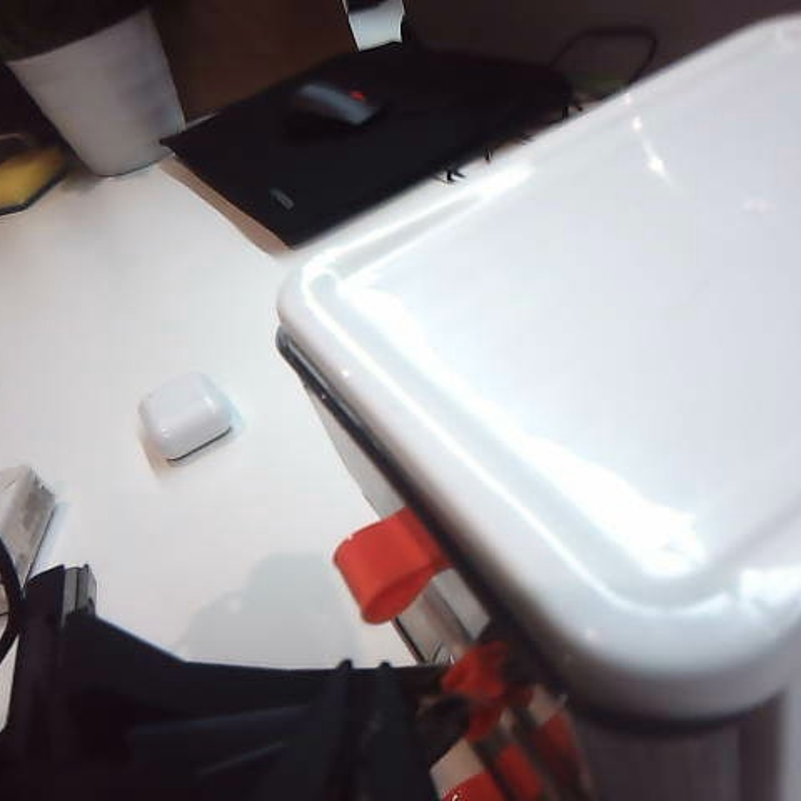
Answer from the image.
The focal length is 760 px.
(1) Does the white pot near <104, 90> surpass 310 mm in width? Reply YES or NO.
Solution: NO
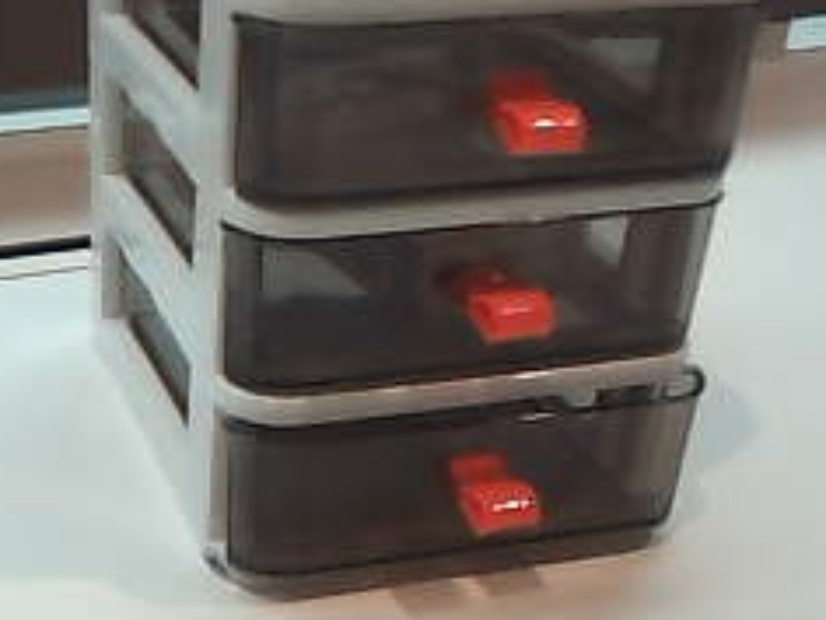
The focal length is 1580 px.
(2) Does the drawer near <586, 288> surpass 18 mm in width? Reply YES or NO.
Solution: YES
